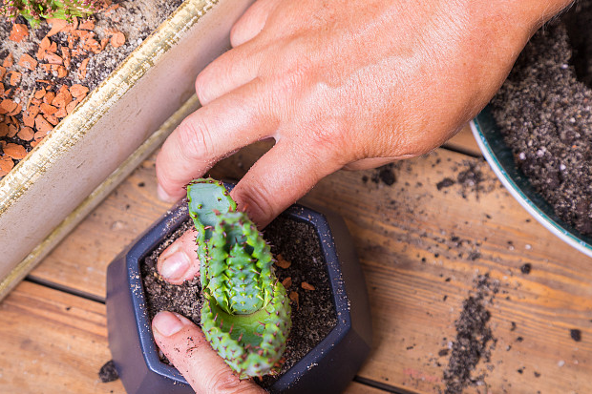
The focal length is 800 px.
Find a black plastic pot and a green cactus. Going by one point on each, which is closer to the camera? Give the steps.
Black plastic pot: pixel (293, 382), depth ≈ 34.8 cm
Green cactus: pixel (237, 284), depth ≈ 30.5 cm
Comparison: 30.5 < 34.8
Closer: green cactus
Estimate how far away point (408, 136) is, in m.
0.337
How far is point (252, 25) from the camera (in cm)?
36.3
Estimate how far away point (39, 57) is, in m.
0.346
